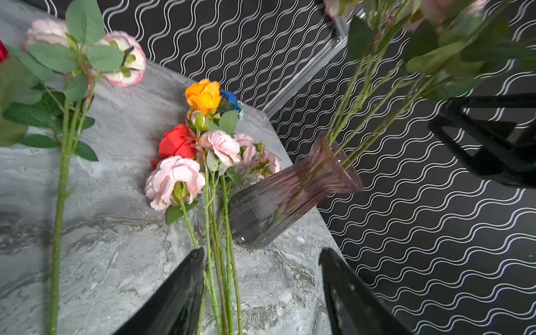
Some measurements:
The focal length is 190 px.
<question>If the arm swaps the places of the ribbed smoky-pink vase and the red bloom seen at column 177, row 141, which way does the ribbed smoky-pink vase travel in the image, right or left? Answer in JSON.</question>
<answer>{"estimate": "left"}</answer>
<question>Looking from the camera, where would a wedge on the red bloom seen at column 177, row 141 stop it from drifting sideways into the ribbed smoky-pink vase, left or right? Answer in JSON.</question>
<answer>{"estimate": "right"}</answer>
